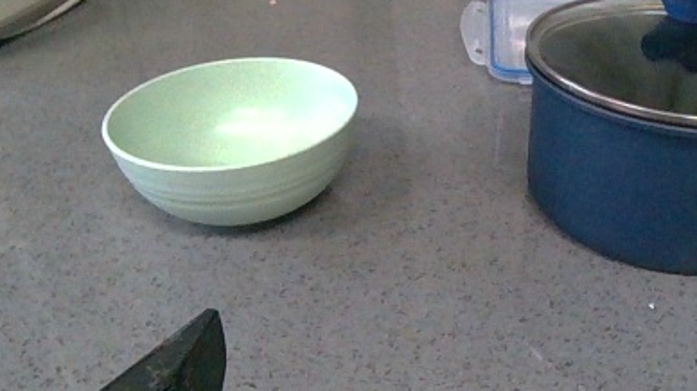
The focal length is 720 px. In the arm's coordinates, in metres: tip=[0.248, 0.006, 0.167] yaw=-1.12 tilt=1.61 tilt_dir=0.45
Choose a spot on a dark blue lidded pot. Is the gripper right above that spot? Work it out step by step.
Dark blue lidded pot: pixel (690, 135)
Going straight down, the gripper lands: below the picture
Gap right in the picture ≈ 0.094 m
Gap up in the picture ≈ 0.199 m
Picture right, in the arm's axes = (cos(yaw), sin(yaw)) = (cos(-1.12), sin(-1.12)) = (0.436, -0.900)
Picture up, in the arm's axes = (-sin(yaw), cos(yaw)) = (0.900, 0.436)
Move = gap right × picture right + gap up × picture up = 0.094 × (0.436, -0.900) + 0.199 × (0.900, 0.436) = (0.220, 0.002) m
Target = tip + move = (0.248, 0.006) + (0.220, 0.002) = (0.468, 0.008) m
Length of the move = √(0.220² + 0.002²) = 0.220 m
Lined up (within 0.02 m)? 0.220 ≥ 0.02, so no
